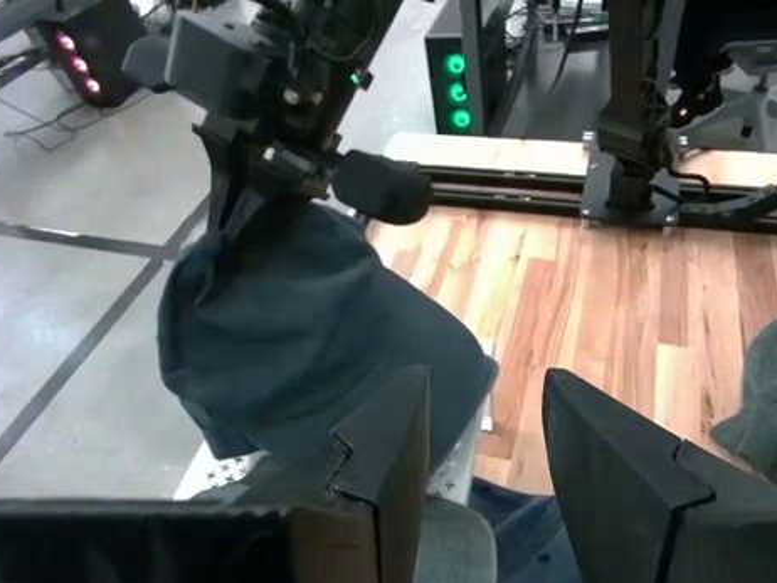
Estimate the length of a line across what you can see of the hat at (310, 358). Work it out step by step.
Physical size ≈ 19.0 cm
Opposite edges: (217, 457), (393, 272)
Size in the image = √((393 − 217)² + (457 − 272)²) = 255 px
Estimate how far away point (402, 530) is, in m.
0.076
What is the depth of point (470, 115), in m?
2.072
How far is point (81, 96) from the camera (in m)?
3.141
